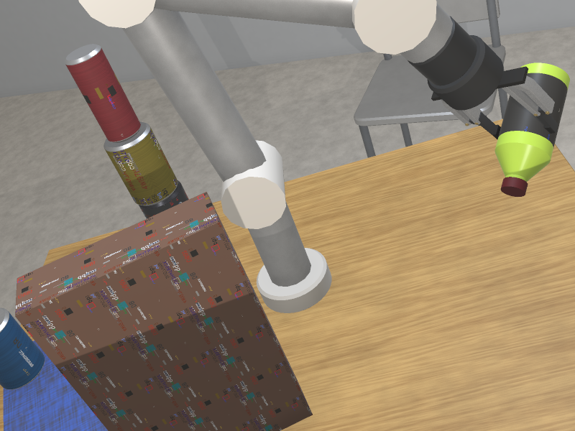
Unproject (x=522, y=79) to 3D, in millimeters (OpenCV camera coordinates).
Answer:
(257, -149, 723)

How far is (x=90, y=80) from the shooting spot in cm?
88.9

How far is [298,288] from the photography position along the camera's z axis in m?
0.93

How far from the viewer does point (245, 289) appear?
667 mm

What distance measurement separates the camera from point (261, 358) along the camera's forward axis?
0.72m

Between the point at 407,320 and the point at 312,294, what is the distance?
0.14m

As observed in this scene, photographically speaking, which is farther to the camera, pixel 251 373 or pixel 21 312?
pixel 251 373

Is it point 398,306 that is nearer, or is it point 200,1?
point 200,1

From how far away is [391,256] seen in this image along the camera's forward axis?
38.21 inches

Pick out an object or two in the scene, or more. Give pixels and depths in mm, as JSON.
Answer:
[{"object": "box", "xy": [163, 329], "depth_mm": 661}]

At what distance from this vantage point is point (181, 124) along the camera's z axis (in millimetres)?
3568

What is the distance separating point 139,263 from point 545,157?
1.663 ft

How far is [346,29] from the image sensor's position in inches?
137.93

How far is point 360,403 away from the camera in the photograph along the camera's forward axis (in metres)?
0.79

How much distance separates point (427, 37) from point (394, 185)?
43.7 centimetres

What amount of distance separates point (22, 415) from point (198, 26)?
3.19m

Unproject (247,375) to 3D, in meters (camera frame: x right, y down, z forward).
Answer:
(-0.044, 0.177, 0.730)

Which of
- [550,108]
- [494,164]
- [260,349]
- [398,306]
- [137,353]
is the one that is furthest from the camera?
[494,164]
